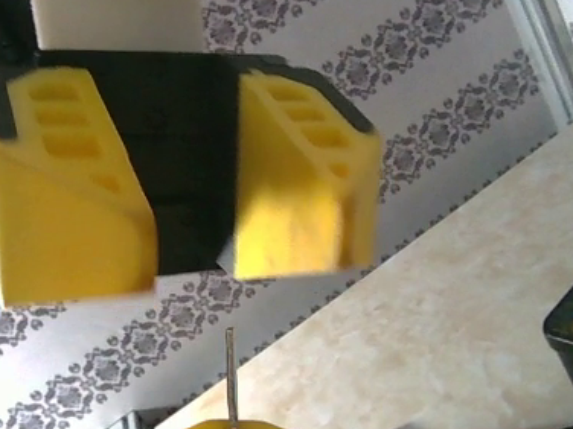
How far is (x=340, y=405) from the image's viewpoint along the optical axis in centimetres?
58.7

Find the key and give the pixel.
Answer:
(230, 376)

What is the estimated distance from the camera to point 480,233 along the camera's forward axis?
27.93 inches

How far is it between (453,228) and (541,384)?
0.919 feet

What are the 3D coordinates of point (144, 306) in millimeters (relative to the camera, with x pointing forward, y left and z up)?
(744, 181, -117)

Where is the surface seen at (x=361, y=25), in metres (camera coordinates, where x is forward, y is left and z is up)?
(0.758, -0.092, 0.235)

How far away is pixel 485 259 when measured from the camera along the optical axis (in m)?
0.663

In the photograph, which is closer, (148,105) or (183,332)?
(148,105)

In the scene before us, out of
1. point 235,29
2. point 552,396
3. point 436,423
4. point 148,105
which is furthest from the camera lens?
point 235,29

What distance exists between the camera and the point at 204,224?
186 millimetres

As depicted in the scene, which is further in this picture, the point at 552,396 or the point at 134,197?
the point at 552,396

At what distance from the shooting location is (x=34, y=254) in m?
0.105

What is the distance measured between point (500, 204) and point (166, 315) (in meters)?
0.430

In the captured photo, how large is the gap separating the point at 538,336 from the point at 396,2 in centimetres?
44.4

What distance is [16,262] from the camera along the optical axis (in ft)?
0.348

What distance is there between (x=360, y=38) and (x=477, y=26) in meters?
0.167

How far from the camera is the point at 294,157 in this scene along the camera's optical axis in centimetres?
13.5

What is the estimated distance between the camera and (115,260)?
0.101 m
